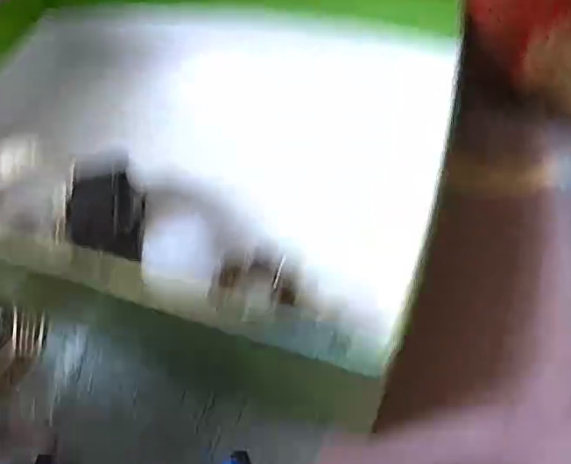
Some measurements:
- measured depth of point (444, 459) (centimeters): 18.1
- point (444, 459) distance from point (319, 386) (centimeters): 6.3
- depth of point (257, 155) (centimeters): 28.3
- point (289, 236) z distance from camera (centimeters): 24.7
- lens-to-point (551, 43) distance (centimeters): 23.3
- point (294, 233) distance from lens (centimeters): 24.8
